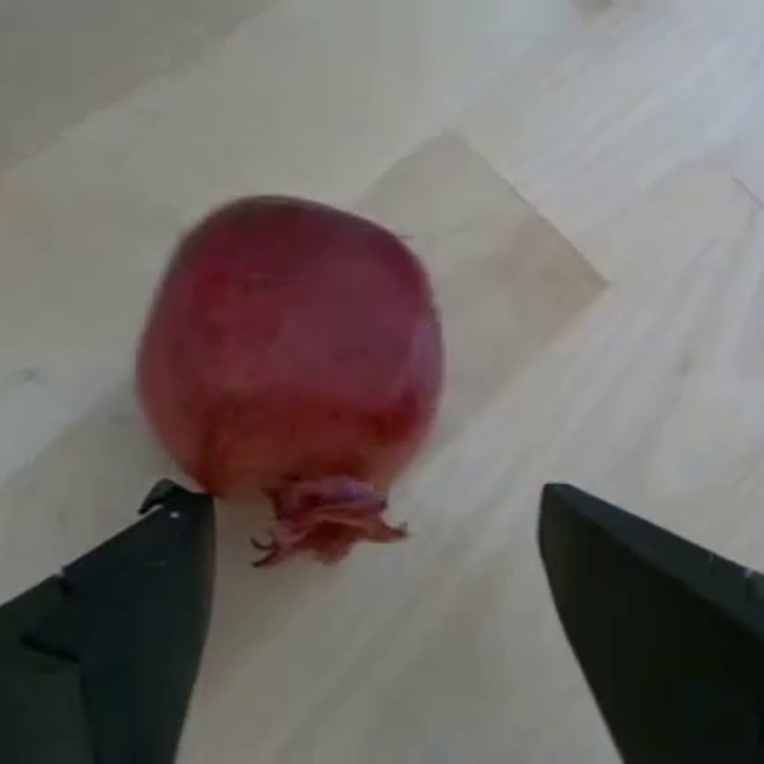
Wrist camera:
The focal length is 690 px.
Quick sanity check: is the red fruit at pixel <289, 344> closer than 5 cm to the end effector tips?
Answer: yes
